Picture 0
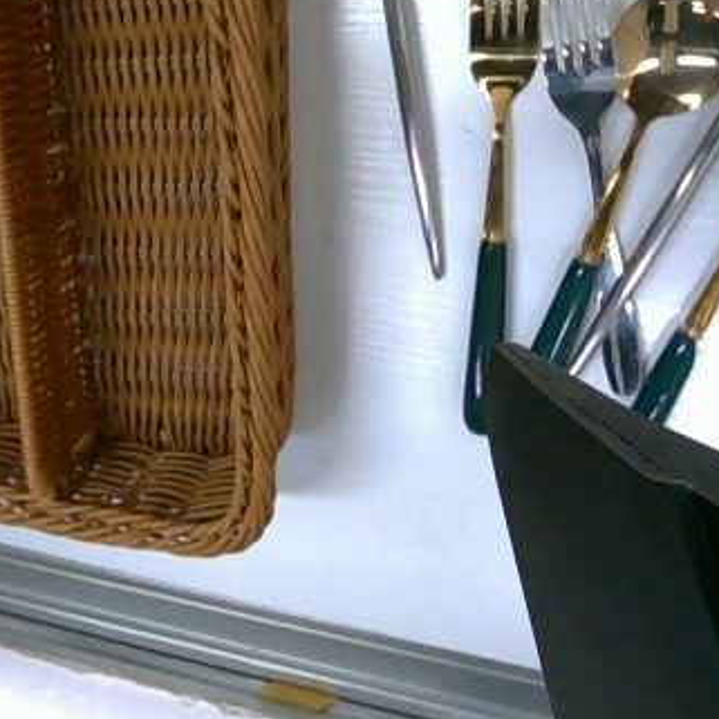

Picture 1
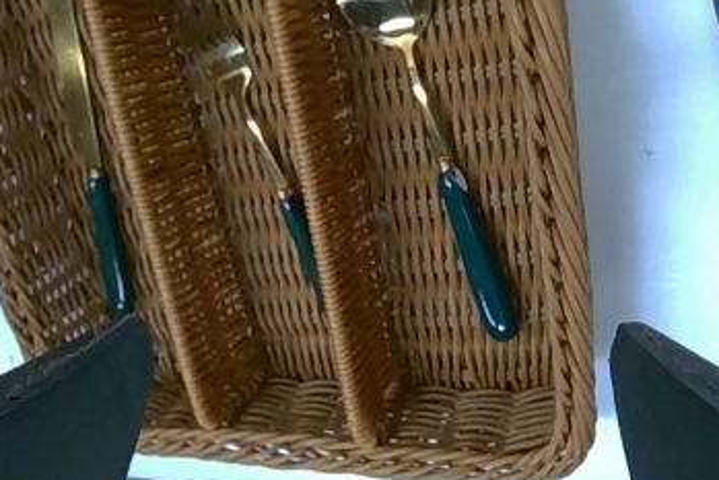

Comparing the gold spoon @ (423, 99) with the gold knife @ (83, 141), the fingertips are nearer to the gold spoon.
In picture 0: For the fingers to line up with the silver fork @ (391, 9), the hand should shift 5.1 centimetres right.
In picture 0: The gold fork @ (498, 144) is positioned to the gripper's right.
